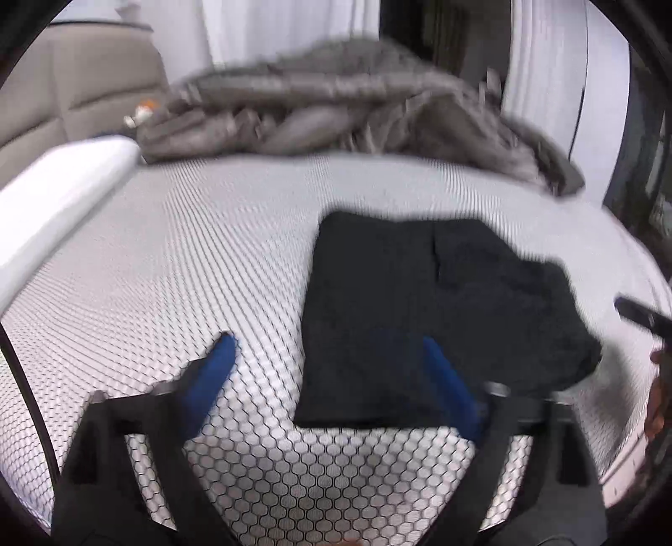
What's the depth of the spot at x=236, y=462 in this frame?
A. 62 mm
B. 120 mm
B
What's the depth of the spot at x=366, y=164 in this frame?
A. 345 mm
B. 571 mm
B
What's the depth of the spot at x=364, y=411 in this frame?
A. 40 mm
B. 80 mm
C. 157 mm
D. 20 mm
C
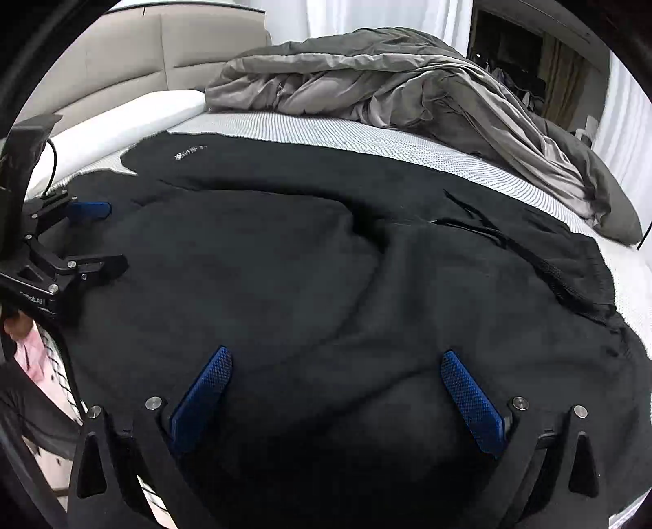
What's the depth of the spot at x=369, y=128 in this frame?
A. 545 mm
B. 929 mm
A
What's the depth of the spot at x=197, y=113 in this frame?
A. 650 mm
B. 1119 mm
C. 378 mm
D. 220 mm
A
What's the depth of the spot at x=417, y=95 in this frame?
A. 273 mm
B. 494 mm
B
